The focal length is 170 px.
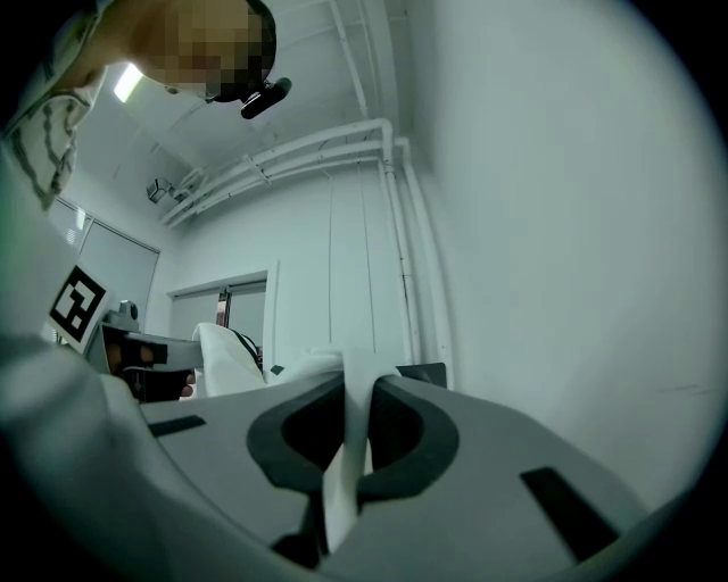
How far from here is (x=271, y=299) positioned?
1.275 m

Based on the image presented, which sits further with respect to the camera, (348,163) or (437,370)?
(348,163)

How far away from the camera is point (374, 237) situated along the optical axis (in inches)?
50.40

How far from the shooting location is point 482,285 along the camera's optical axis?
0.893 metres

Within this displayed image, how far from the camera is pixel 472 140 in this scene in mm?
675

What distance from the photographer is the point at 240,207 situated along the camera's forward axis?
1.721 metres

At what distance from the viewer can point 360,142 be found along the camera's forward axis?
1259 mm

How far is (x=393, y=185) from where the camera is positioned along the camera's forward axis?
1.311 metres

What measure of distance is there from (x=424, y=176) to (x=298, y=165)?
3.911 ft

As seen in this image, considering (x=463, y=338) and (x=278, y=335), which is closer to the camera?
(x=463, y=338)

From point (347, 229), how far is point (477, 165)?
993 millimetres

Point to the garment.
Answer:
(347, 455)

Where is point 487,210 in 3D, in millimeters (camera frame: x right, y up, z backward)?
(639, 397, -745)

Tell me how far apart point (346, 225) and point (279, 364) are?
1.204 meters

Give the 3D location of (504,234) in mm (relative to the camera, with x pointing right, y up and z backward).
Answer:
(644, 240, -649)

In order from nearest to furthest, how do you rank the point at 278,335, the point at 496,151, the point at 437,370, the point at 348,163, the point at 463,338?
the point at 496,151 → the point at 437,370 → the point at 463,338 → the point at 278,335 → the point at 348,163

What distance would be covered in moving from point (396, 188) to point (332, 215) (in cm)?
58.9

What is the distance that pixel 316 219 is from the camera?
142.4 centimetres
